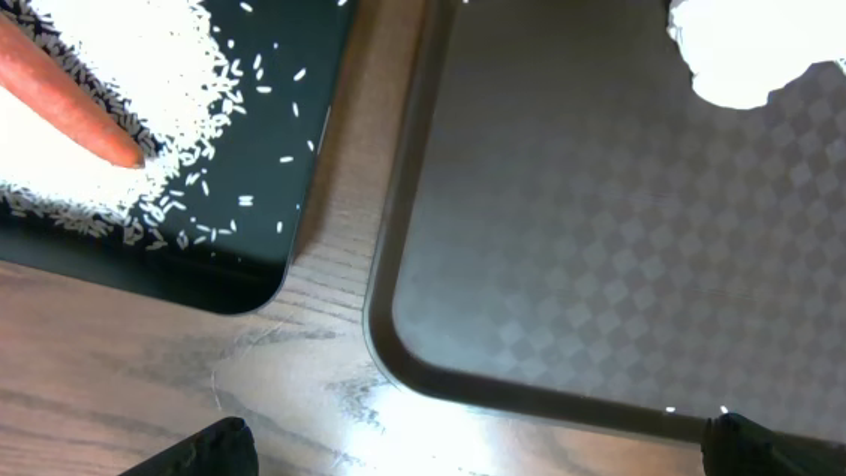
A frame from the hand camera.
[INFO] the carrot L/R of the jaws: left
[INFO] the carrot depth along approach from the fingertips (mm): 154
[INFO] Up or down in image to aim the jaws at the carrot: up
